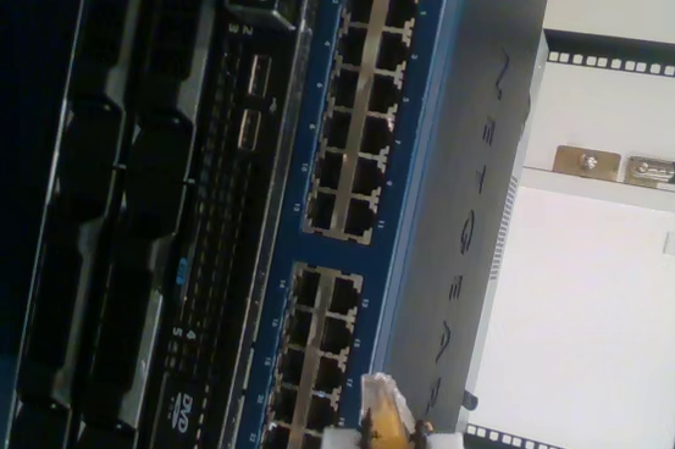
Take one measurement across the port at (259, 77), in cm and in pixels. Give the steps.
True size ≈ 1.3 cm
Opposite edges: (256, 95), (263, 55)
Size in the image = √((263 - 256)² + (95 - 55)²) = 41 px
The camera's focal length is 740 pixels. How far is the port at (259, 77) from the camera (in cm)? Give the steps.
Depth = focal length · true size / size in the image = 740 · 1.3 / 41 = 23.5 cm
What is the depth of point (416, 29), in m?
0.25
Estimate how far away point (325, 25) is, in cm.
25.3
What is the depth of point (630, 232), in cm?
315.9
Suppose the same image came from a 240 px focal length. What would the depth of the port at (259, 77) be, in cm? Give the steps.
Depth = focal length · true size / size in the image = 240 · 1.3 / 41 = 7.6 cm
